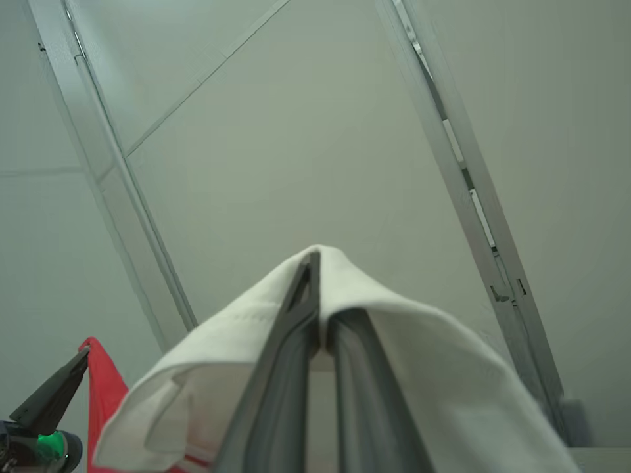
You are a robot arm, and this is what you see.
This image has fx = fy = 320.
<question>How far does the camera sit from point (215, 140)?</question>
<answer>About 82.5 cm.</answer>
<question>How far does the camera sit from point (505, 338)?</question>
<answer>About 61.7 cm.</answer>
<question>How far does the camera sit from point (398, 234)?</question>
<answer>About 66.5 cm.</answer>
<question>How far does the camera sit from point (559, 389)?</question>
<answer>About 59.2 cm.</answer>
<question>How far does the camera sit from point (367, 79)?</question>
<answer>About 61.9 cm.</answer>
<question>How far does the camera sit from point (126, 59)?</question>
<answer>About 90.5 cm.</answer>
